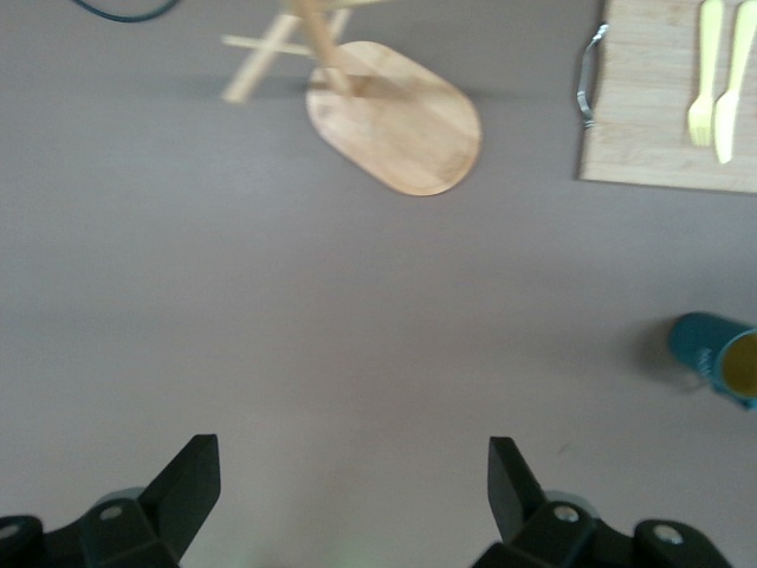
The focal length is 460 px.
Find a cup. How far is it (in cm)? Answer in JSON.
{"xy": [716, 346], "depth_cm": 50.9}
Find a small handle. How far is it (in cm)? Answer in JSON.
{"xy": [582, 95], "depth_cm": 54.3}
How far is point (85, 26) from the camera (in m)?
0.548
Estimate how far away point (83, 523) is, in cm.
10.3
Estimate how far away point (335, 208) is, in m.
0.578
